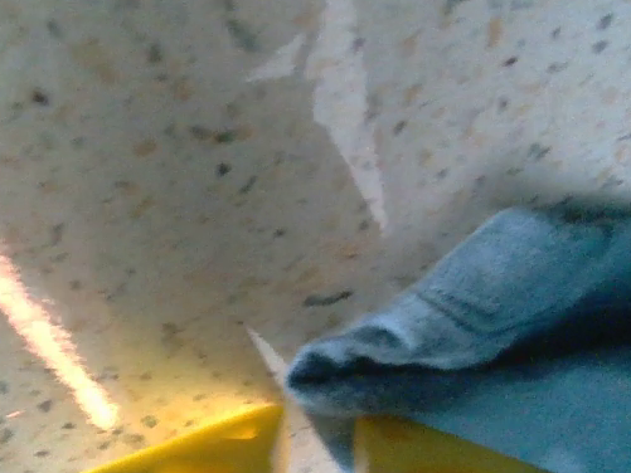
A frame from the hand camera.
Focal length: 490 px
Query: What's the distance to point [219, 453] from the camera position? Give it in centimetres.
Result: Approximately 7.0 centimetres.
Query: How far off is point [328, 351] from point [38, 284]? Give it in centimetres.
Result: Approximately 4.6 centimetres.
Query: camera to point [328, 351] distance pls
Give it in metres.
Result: Approximately 0.084 metres.
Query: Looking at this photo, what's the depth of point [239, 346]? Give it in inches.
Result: Approximately 3.2 inches.
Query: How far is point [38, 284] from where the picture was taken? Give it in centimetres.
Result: Approximately 6.7 centimetres.
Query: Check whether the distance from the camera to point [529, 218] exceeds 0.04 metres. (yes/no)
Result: Yes.
